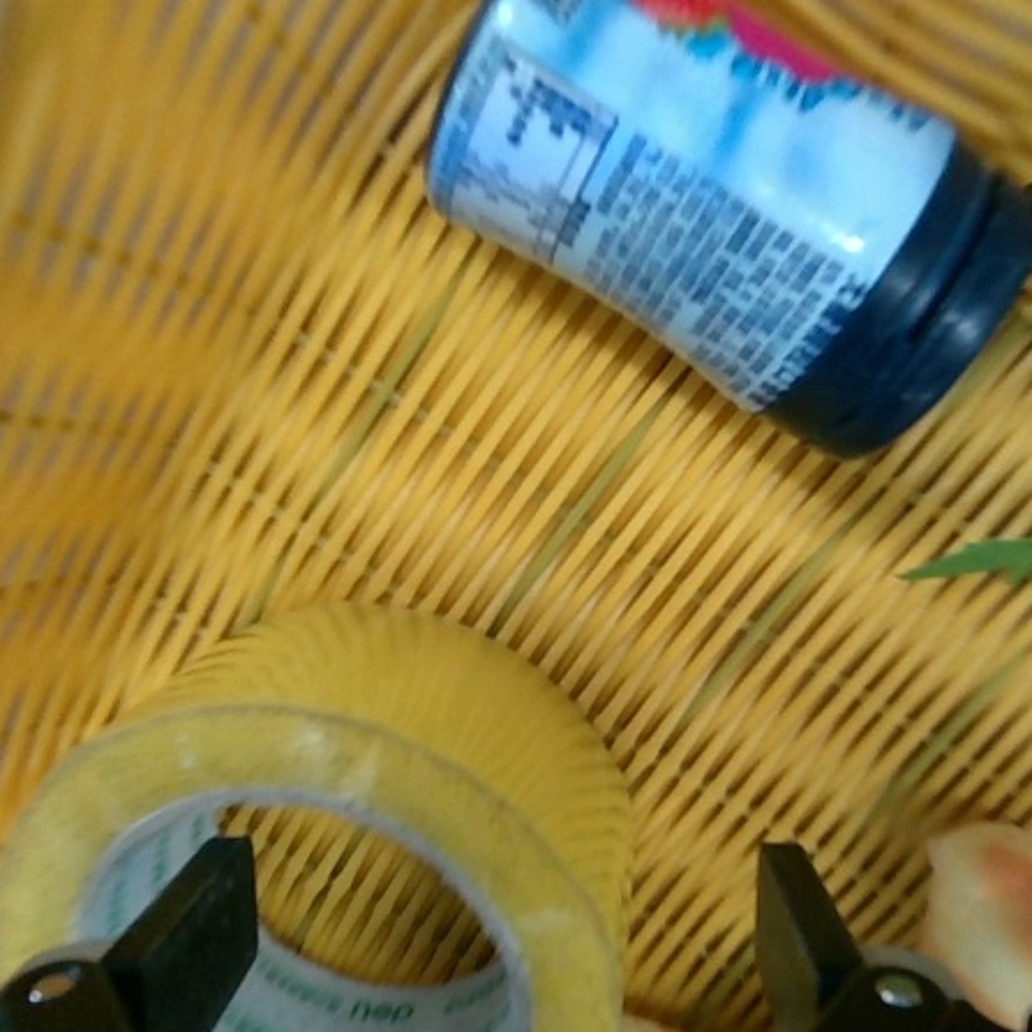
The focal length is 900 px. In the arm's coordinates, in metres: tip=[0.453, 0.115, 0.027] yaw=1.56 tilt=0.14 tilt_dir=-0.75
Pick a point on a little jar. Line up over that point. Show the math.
Little jar: pixel (739, 229)
Going straight down, the gripper lands at: (514, 866)
Offset right in the image ≈ 0.037 m
Offset up in the image ≈ 0.108 m
Image right, in the arm's axes = (cos(yaw), sin(yaw)) = (cos(1.56), sin(1.56)) = (0.011, 1.000)
Image up, in the arm's axes = (-sin(yaw), cos(yaw)) = (-1.000, 0.011)
Move = offset right × image right + offset up × image up = 0.037 × (0.011, 1.000) + 0.108 × (-1.000, 0.011) = (-0.108, 0.038) m
Target = tip + move = (0.453, 0.115) + (-0.108, 0.038) = (0.345, 0.153) m
Distance to move = √((-0.108)² + 0.038²) = 0.114 m
Lined up before moving (within 0.02 m)? 0.114 ≥ 0.02, so no
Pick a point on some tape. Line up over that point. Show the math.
Tape: pixel (326, 853)
Going straight down, the gripper lands at: (514, 866)
Offset right in the image ≈ -0.048 m
Offset up in the image ≈ -0.019 m
Image right, in the arm's axes = (cos(yaw), sin(yaw)) = (cos(1.56), sin(1.56)) = (0.011, 1.000)
Image up, in the arm's axes = (-sin(yaw), cos(yaw)) = (-1.000, 0.011)
Move = offset right × image right + offset up × image up = -0.048 × (0.011, 1.000) + (-0.019) × (-1.000, 0.011) = (0.018, -0.048) m
Target = tip + move = (0.453, 0.115) + (0.018, -0.048) = (0.471, 0.067) m
Distance to move = √(0.018² + (-0.048)²) = 0.051 m
Lined up before moving (within 0.02 m)? 0.051 ≥ 0.02, so no
